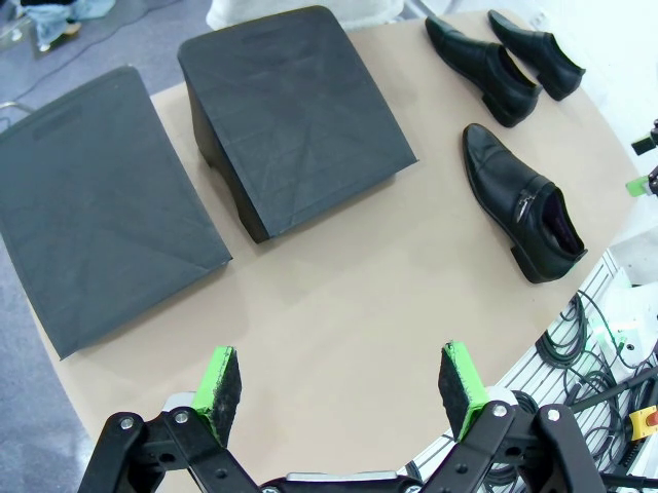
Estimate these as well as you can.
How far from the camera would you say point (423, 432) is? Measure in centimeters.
41.3 cm
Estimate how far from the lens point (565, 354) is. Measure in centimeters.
65.1 cm
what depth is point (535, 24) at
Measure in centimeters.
122.4 cm
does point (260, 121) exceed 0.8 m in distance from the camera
no
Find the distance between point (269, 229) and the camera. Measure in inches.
15.1 in
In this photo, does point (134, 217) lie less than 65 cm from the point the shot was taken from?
yes
